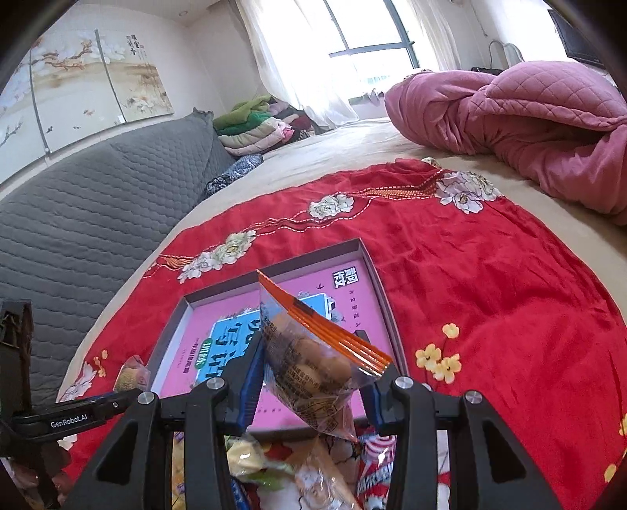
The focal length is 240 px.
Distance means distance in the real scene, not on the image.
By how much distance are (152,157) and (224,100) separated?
1.790 m

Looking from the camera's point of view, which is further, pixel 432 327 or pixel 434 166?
pixel 434 166

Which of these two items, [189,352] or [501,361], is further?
[189,352]

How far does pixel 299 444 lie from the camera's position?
157mm

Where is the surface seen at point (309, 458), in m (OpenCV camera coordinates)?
(-0.001, 0.127, 0.132)

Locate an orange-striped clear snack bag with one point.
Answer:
(309,360)

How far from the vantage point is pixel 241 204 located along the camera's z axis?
26.37 inches

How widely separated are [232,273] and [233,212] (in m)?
0.293

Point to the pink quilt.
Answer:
(528, 125)

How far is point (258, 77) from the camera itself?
1928mm

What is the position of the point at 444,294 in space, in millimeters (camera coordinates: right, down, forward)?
(136, 20, 217)

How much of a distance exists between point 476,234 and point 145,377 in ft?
1.400

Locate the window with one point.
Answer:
(368, 28)

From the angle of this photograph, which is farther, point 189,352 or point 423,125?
point 423,125

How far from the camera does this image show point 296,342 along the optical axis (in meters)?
0.093

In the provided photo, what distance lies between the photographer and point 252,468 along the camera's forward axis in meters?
0.125

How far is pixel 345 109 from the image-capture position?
2.050 meters

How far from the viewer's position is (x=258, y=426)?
0.179 m

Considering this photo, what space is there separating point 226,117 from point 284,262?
5.908 feet

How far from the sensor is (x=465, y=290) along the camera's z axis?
0.212 meters
